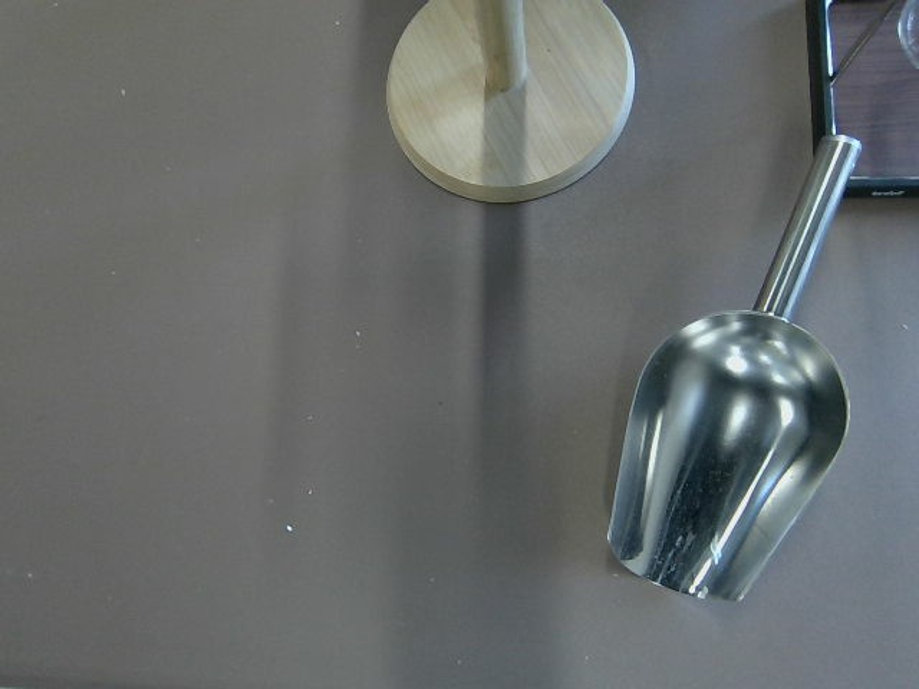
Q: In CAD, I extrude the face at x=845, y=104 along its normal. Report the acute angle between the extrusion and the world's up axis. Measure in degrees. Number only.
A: 3
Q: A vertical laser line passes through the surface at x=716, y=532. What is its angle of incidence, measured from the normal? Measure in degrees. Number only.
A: 15
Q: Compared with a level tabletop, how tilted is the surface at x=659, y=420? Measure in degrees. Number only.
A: 22
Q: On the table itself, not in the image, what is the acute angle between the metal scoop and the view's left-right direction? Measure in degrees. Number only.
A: 64
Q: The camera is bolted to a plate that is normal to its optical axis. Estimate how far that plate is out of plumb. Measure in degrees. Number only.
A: 77
